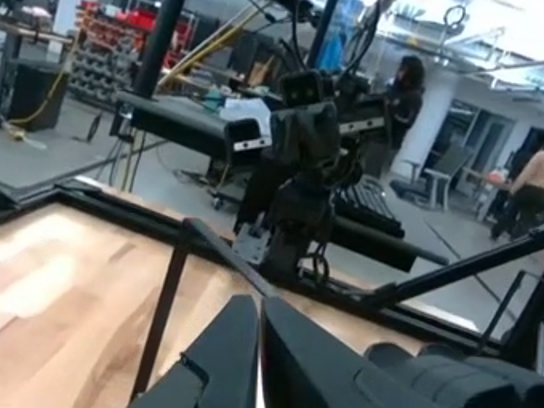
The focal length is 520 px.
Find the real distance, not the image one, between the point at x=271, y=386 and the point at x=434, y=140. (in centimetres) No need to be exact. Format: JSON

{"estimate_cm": 460}

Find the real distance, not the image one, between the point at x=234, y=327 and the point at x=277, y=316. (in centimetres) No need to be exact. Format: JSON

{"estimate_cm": 1}

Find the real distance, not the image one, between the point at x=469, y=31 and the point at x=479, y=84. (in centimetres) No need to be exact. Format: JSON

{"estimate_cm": 41}

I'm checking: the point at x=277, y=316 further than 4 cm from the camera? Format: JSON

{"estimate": true}

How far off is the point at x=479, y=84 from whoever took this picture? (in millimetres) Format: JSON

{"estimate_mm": 4259}

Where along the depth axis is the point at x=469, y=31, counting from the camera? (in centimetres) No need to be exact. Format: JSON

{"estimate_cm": 425}

